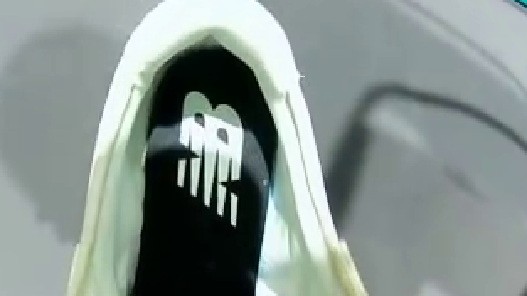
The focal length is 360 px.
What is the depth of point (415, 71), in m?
0.219
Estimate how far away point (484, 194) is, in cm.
23.1
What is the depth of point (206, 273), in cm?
16.0
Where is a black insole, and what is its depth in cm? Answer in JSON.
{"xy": [204, 212], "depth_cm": 16.1}
